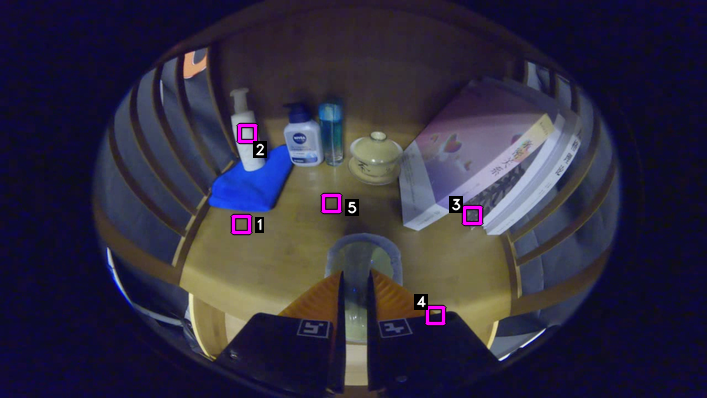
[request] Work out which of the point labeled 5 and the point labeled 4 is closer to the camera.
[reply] The point labeled 4.
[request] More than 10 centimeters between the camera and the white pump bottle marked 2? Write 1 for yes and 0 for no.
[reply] 1
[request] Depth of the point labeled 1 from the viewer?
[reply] 22.5 centimeters.
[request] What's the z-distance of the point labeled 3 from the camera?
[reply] 24.1 centimeters.
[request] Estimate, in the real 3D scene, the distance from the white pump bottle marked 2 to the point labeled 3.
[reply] 40.4 centimeters.
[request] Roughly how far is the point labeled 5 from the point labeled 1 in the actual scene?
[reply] 14.7 centimeters.
